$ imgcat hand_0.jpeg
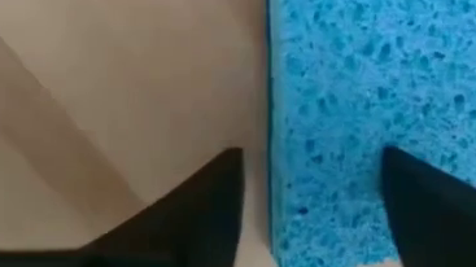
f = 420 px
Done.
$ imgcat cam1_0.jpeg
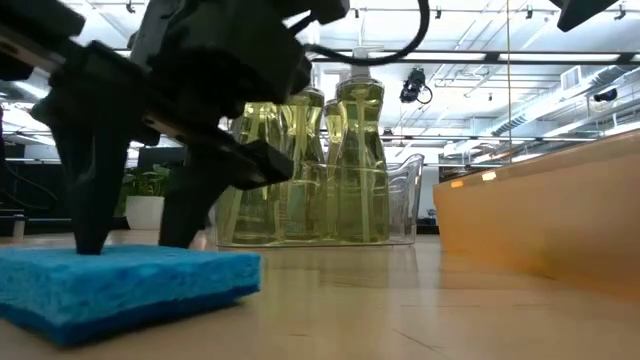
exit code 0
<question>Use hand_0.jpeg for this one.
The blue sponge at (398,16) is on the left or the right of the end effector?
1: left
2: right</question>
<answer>2</answer>
